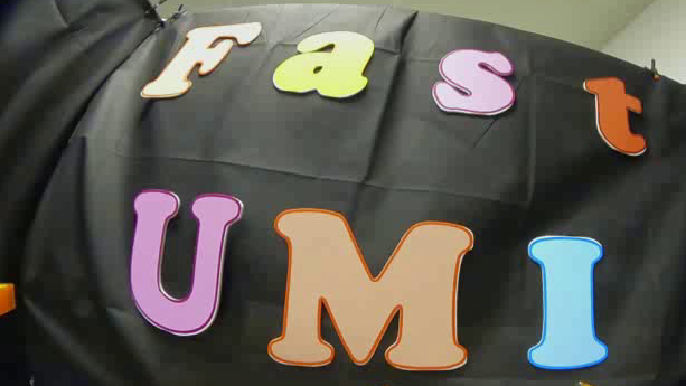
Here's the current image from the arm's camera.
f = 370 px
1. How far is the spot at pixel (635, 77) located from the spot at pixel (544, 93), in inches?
It's about 18 inches.
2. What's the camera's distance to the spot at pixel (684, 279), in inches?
Roughly 21 inches.
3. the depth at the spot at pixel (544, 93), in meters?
That's 0.84 meters.
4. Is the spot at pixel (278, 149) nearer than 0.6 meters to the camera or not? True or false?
False.
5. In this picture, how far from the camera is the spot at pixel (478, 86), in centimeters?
85 centimeters.
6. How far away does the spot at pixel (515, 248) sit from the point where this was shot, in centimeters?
Close to 66 centimeters.
